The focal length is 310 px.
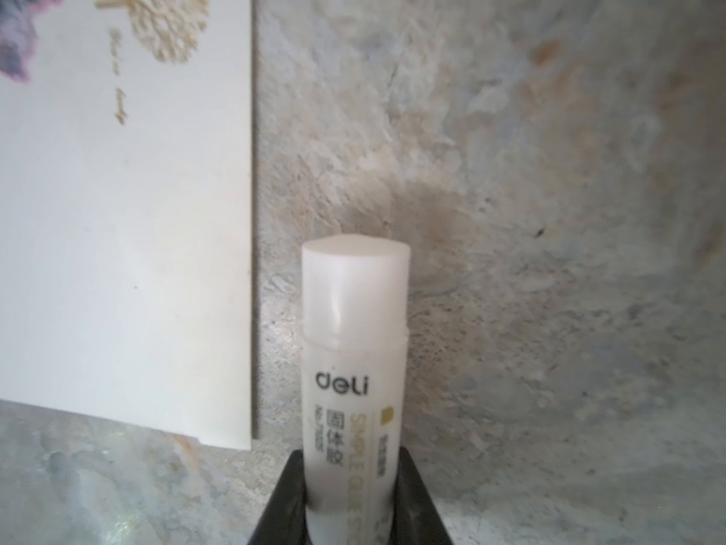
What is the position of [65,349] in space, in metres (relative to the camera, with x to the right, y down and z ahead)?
(-0.107, 0.025, 0.101)

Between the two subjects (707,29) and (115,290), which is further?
(115,290)

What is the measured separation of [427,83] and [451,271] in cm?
4.3

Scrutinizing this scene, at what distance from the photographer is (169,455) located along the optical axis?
4.23 inches

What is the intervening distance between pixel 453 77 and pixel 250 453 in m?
0.121

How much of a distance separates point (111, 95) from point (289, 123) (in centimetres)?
4.9

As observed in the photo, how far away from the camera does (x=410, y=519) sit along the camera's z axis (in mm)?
62

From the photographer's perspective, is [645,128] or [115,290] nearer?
[645,128]

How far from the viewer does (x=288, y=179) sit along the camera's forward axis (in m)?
0.083

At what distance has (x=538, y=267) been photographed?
8.1cm

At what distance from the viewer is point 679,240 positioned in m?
0.076

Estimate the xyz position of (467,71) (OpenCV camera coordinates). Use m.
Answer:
(0.023, -0.042, 0.074)

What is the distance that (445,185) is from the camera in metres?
0.079

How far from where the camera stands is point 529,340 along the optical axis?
0.277 feet

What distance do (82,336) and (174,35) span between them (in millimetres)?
94

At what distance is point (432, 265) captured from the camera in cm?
8.3
